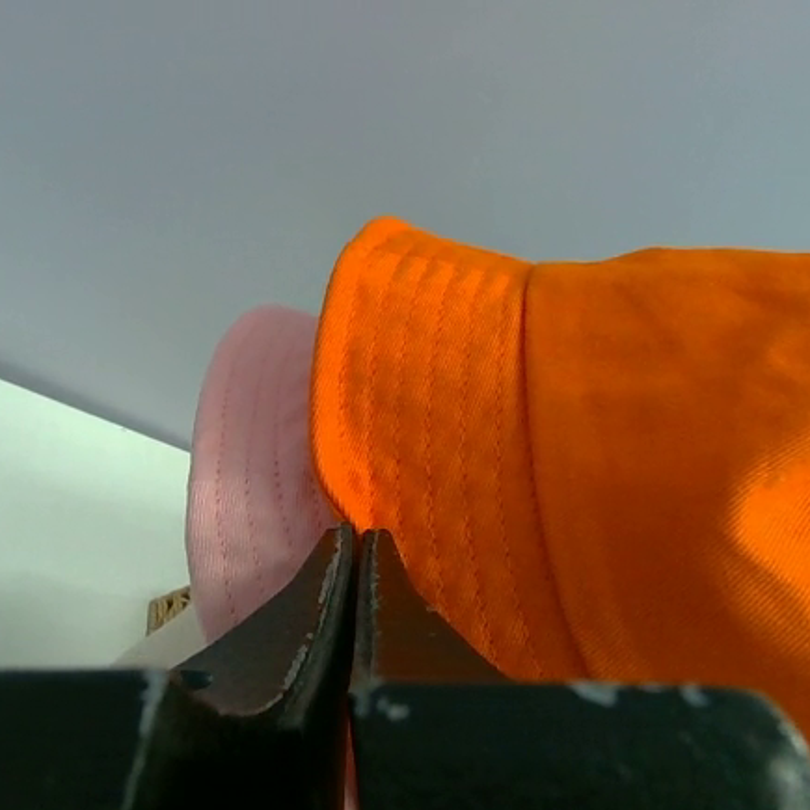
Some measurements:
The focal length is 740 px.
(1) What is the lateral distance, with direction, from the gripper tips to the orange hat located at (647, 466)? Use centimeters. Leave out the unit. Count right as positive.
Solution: 5.2
